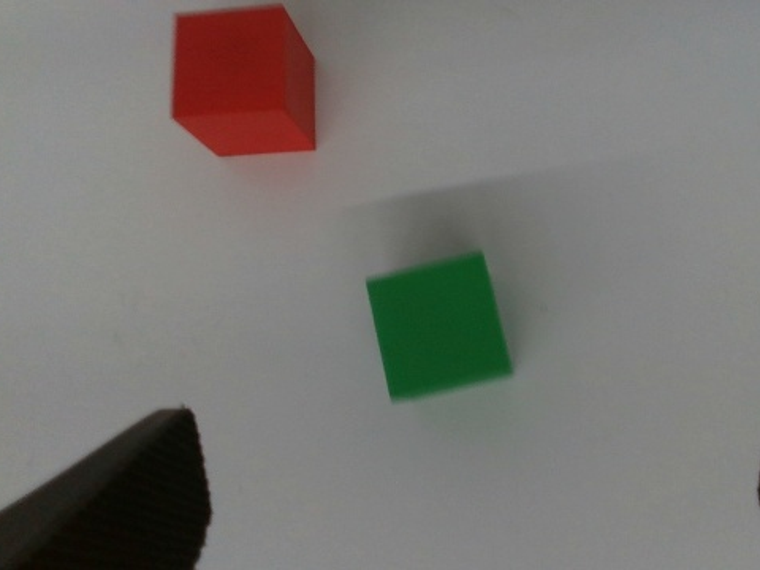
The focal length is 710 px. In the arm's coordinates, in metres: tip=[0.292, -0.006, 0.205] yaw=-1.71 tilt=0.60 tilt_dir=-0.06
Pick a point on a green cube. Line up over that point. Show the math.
Green cube: pixel (439, 323)
Going straight down, the gripper lands at: (496, 476)
Gap right in the picture ≈ -0.021 m
Gap up in the picture ≈ 0.058 m
Picture right, in the arm's axes = (cos(yaw), sin(yaw)) = (cos(-1.71), sin(-1.71)) = (-0.139, -0.990)
Picture up, in the arm's axes = (-sin(yaw), cos(yaw)) = (0.990, -0.139)
Move = gap right * picture right + gap up * picture up = -0.021 * (-0.139, -0.990) + 0.058 * (0.990, -0.139) = (0.060, 0.013) m
Goal = tip + move = (0.292, -0.006) + (0.060, 0.013) = (0.352, 0.007) m
Distance to move = sqrt(0.060^2 + 0.013^2) = 0.061 m
Lined up before the move (within 0.02 m)? 0.061 >= 0.02, so no
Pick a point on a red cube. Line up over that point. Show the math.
Red cube: pixel (244, 79)
Going straight down, the gripper lands at: (496, 476)
Gap right in the picture ≈ -0.108 m
Gap up in the picture ≈ 0.166 m
Picture right, in the arm's axes = (cos(yaw), sin(yaw)) = (cos(-1.71), sin(-1.71)) = (-0.139, -0.990)
Picture up, in the arm's axes = (-sin(yaw), cos(yaw)) = (0.990, -0.139)
Move = gap right * picture right + gap up * picture up = -0.108 * (-0.139, -0.990) + 0.166 * (0.990, -0.139) = (0.179, 0.084) m
Goal = tip + move = (0.292, -0.006) + (0.179, 0.084) = (0.471, 0.078) m
Distance to move = sqrt(0.179^2 + 0.084^2) = 0.198 m
Lined up before the move (within 0.02 m)? 0.198 >= 0.02, so no
